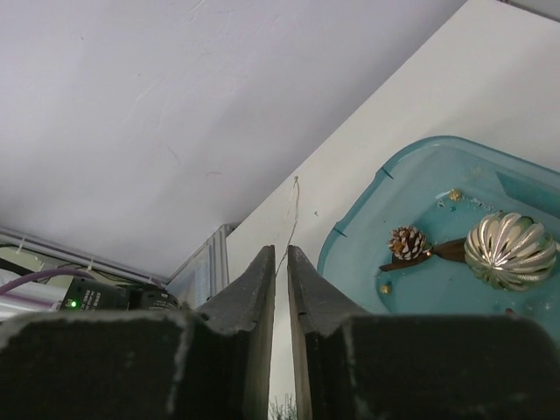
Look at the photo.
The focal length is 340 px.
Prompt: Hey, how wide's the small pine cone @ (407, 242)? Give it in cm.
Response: 3.9 cm

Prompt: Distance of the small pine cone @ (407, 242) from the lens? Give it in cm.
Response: 42.2 cm

